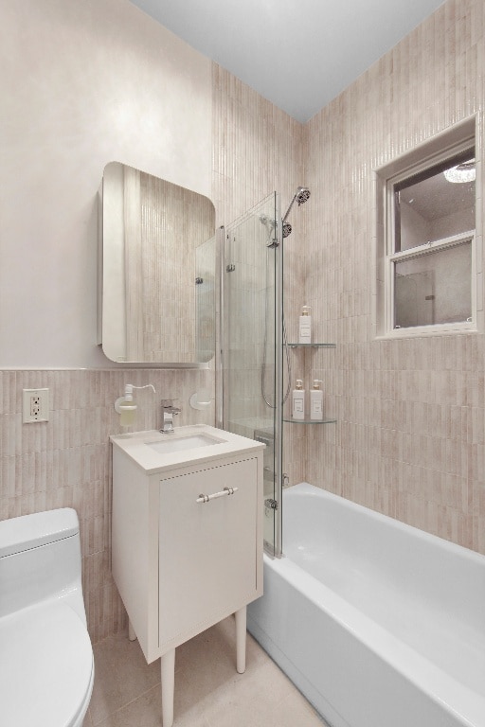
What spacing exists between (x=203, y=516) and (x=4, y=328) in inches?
38.3

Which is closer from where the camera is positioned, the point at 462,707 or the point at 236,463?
the point at 462,707

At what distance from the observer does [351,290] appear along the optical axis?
71.6 inches

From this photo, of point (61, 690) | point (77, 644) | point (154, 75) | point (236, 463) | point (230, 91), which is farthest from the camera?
point (230, 91)

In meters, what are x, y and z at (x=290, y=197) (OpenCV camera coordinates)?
(0.31, -1.08, 2.07)

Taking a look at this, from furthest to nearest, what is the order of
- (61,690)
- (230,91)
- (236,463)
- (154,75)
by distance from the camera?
(230,91)
(154,75)
(236,463)
(61,690)

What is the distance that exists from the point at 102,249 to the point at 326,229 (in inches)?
52.6

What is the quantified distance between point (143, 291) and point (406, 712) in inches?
62.8

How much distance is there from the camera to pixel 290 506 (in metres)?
1.92

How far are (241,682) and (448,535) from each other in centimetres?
104

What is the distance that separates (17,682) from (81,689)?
0.16 metres

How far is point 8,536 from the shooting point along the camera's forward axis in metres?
1.06

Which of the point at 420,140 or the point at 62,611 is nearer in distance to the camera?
the point at 62,611

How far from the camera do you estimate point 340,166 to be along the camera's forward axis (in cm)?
188

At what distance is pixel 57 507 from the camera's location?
1.24 m

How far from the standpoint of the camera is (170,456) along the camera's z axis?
42.4 inches

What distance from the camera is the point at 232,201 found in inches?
69.9

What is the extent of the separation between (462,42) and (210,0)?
1102 millimetres

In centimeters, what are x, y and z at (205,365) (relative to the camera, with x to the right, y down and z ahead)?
(-19, 1, 163)

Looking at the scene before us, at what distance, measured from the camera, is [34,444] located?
1.20 m

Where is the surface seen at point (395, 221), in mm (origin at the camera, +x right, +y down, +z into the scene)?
(843, -780, 1754)

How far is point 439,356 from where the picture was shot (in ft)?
4.74

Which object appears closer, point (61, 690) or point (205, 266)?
point (61, 690)
